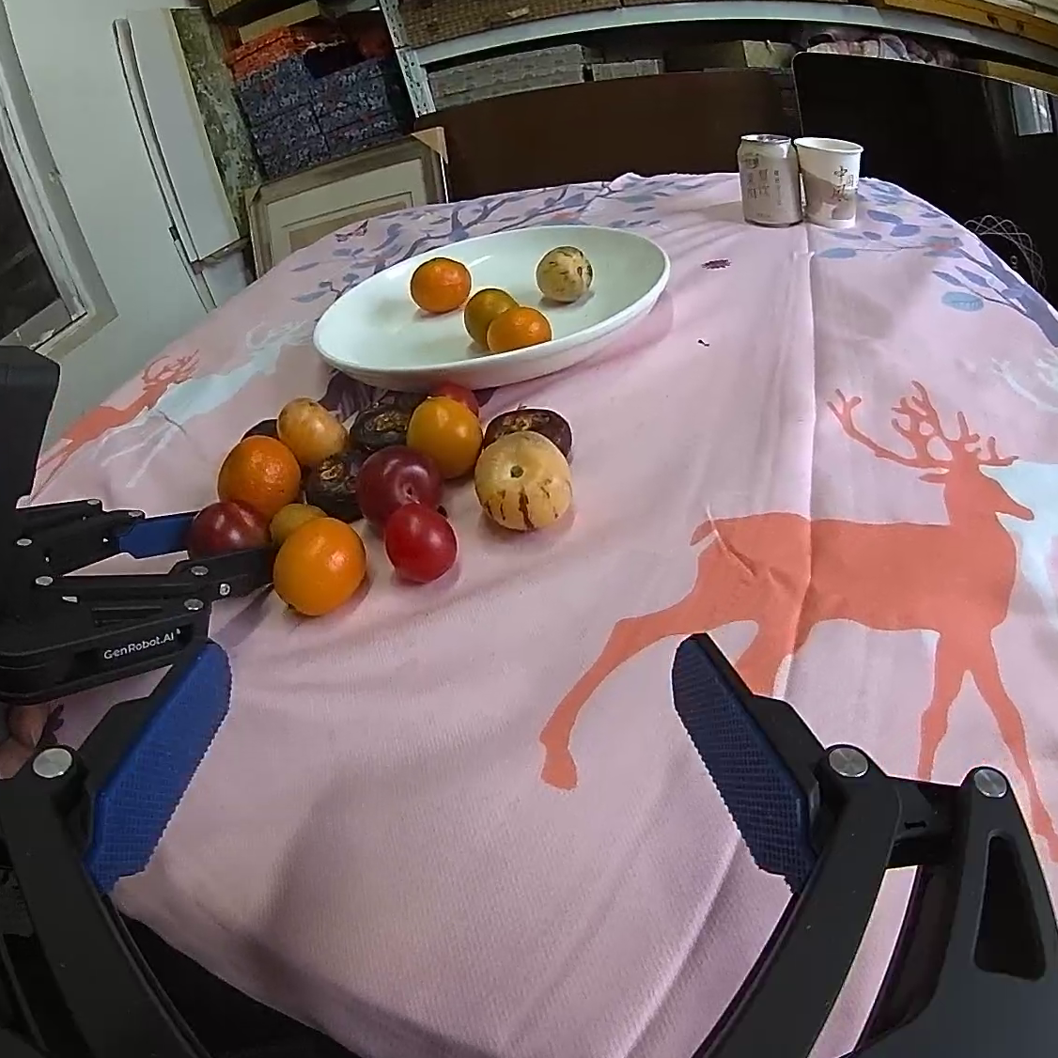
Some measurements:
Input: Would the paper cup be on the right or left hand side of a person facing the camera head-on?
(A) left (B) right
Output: A
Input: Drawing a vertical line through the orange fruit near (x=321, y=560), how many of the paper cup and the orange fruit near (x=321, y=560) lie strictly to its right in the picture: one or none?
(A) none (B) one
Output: B
